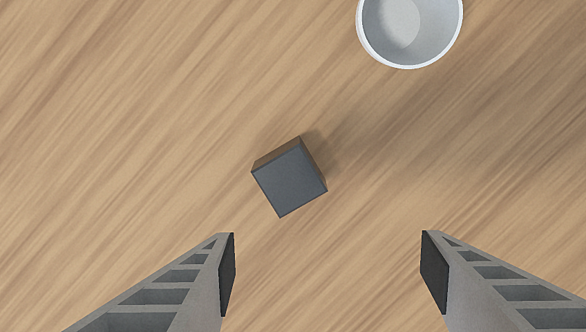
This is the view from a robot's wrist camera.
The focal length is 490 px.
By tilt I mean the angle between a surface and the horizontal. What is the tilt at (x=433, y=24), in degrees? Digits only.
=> 77
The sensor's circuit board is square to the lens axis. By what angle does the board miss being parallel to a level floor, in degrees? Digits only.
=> 12
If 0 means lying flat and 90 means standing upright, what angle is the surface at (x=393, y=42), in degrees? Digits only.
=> 0
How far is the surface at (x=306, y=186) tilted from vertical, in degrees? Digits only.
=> 90
